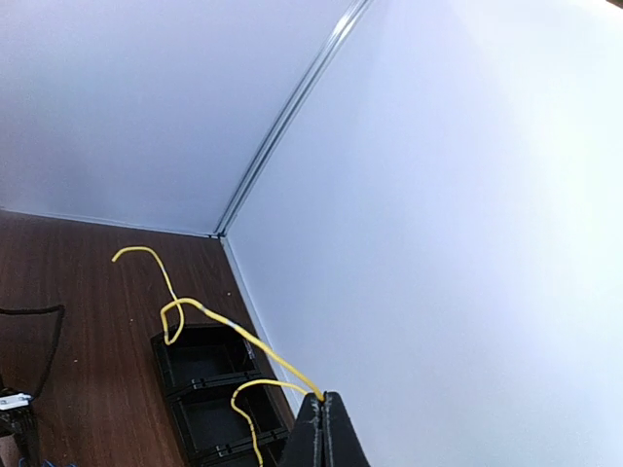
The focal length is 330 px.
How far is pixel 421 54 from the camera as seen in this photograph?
53.9 cm

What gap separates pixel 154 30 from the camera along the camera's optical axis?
1.678 ft

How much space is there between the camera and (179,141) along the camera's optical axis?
72.5 cm

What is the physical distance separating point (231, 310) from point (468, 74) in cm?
70.8

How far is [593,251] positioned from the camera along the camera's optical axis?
31.6 cm

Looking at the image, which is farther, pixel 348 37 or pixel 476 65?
pixel 348 37

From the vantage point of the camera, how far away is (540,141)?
1.243 ft

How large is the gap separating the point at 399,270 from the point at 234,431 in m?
0.424

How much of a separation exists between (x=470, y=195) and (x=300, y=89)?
0.504 m

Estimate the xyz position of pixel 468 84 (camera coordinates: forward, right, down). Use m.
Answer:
(0.468, 0.251, -0.243)

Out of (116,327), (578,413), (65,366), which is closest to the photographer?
(578,413)

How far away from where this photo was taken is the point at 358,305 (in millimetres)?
593

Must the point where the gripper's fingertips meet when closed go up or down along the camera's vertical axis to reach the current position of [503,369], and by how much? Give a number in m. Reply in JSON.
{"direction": "down", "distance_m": 0.138}

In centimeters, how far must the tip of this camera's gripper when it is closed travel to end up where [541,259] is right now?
40.8

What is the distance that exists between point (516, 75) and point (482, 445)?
562 mm

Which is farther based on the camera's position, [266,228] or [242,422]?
[266,228]

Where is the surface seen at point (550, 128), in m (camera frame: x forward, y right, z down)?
(0.368, 0.328, -0.144)

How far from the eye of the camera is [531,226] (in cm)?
38.5

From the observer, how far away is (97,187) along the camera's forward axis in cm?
68.0

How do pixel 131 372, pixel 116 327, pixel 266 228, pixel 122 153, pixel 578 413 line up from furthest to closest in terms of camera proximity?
1. pixel 266 228
2. pixel 122 153
3. pixel 116 327
4. pixel 131 372
5. pixel 578 413

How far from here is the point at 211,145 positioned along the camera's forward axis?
2.555 ft

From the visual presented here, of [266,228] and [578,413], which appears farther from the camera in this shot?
[266,228]

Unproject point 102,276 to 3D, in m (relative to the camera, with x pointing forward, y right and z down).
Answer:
(0.604, -0.459, 0.097)

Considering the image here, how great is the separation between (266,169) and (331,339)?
473 mm

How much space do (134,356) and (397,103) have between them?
2.248ft

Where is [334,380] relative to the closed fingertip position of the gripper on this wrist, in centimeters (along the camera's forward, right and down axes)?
(51.8, 3.4, 24.2)

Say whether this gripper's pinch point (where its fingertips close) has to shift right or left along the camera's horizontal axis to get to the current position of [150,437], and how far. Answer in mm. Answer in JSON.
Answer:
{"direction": "left", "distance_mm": 278}
